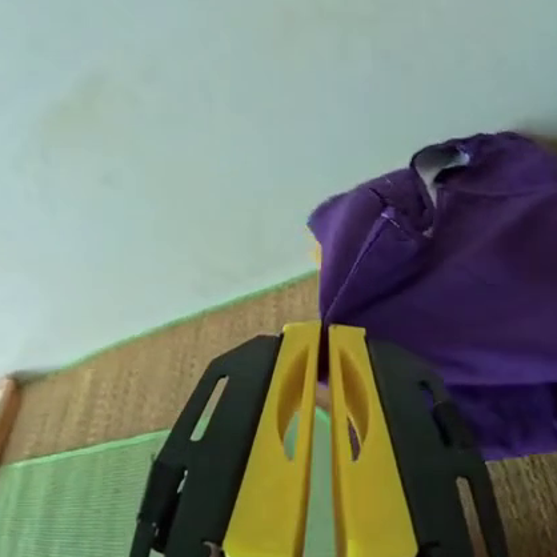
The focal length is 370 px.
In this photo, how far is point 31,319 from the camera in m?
0.946

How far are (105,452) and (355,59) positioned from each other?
902 mm

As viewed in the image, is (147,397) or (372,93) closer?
(372,93)

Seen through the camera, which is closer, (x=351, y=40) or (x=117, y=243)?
(x=351, y=40)

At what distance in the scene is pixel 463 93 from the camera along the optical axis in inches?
21.22

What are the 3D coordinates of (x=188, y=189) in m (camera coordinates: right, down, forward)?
(-0.173, -0.171, 0.708)

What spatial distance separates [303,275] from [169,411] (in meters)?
0.418

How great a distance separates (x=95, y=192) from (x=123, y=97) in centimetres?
20.6

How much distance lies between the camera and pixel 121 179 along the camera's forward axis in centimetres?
69.7

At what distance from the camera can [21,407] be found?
1.079m

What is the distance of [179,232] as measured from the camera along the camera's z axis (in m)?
0.770

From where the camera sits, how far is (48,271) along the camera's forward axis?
0.848 metres

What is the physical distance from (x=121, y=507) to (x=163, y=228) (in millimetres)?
559

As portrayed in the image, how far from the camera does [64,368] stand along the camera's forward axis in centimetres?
107.0

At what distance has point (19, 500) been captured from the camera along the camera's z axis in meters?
0.753

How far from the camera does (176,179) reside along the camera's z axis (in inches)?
27.34

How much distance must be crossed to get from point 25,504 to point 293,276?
900mm

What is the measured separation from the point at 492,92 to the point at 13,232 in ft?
3.362

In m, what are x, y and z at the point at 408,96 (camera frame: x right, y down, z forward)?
(0.203, -0.305, 0.559)

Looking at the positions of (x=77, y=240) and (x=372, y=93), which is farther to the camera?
(x=77, y=240)

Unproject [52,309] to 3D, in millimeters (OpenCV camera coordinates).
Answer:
(-616, 66, 924)
